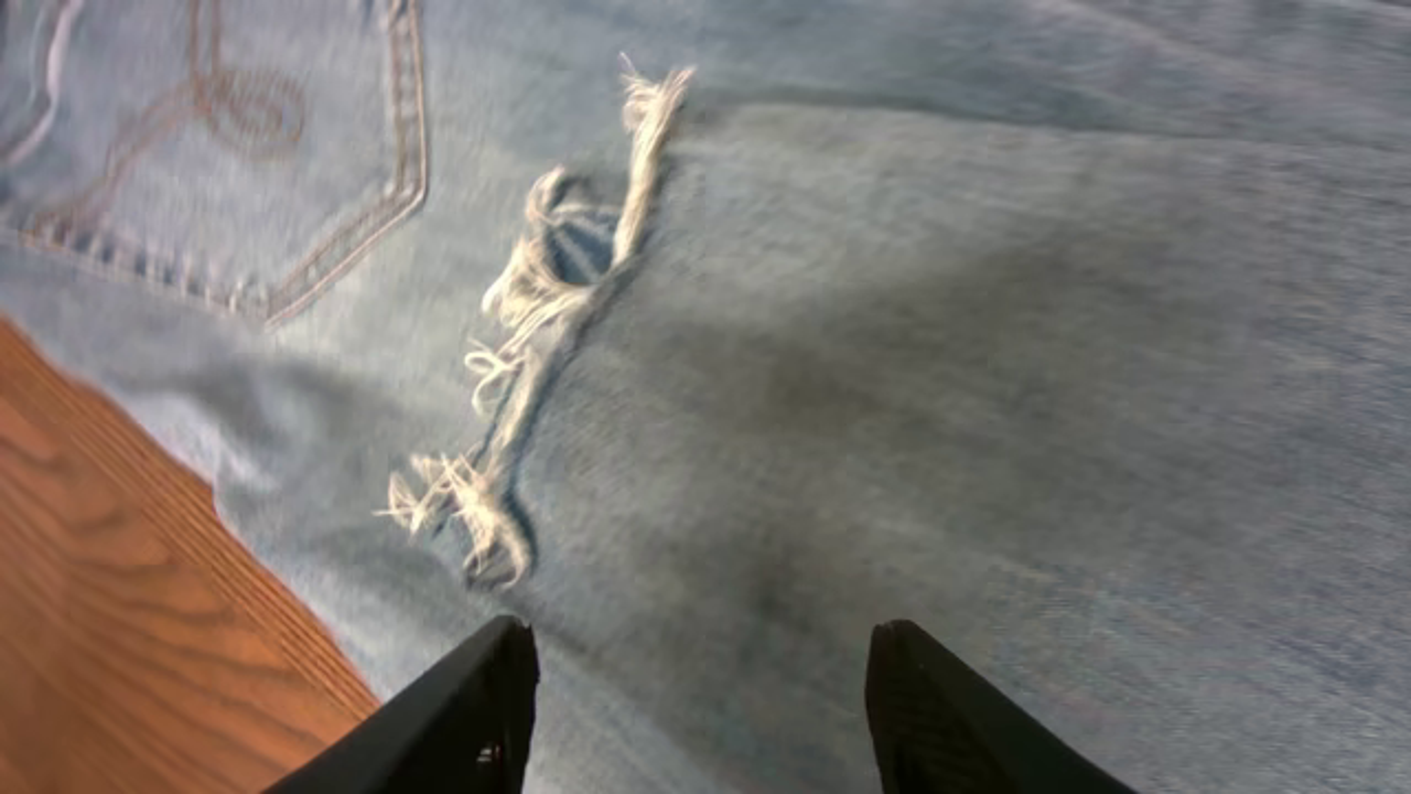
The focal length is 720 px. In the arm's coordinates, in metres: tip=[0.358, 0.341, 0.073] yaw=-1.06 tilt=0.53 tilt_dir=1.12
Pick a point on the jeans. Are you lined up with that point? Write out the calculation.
Jeans: at (973, 382)
Spot straight below the gripper: (804, 541)
Error right in the picture ≈ 0.038 m
Error up in the picture ≈ 0.039 m
Picture right, in the arm's axes = (cos(yaw), sin(yaw)) = (cos(-1.06), sin(-1.06)) = (0.489, -0.872)
Picture up, in the arm's axes = (-sin(yaw), cos(yaw)) = (0.872, 0.489)
Move = error right × picture right + error up × picture up = 0.038 × (0.489, -0.872) + 0.039 × (0.872, 0.489) = (0.053, -0.014) m
Goal = tip + move = (0.358, 0.341) + (0.053, -0.014) = (0.411, 0.327) m
Distance to move = √(0.053² + (-0.014)²) = 0.055 m
Lined up (within 0.02 m)? 0.055 ≥ 0.02, so no
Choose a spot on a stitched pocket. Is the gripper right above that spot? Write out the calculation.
Stitched pocket: at (217, 175)
Spot straight below the gripper: (804, 541)
Error right in the picture ≈ -0.197 m
Error up in the picture ≈ 0.106 m
Picture right, in the arm's axes = (cos(yaw), sin(yaw)) = (cos(-1.06), sin(-1.06)) = (0.489, -0.872)
Picture up, in the arm's axes = (-sin(yaw), cos(yaw)) = (0.872, 0.489)
Move = error right × picture right + error up × picture up = -0.197 × (0.489, -0.872) + 0.106 × (0.872, 0.489) = (-0.004, 0.224) m
Goal = tip + move = (0.358, 0.341) + (-0.004, 0.224) = (0.354, 0.565) m
Distance to move = √((-0.004)² + 0.224²) = 0.224 m
Lined up (within 0.02 m)? 0.224 ≥ 0.02, so no
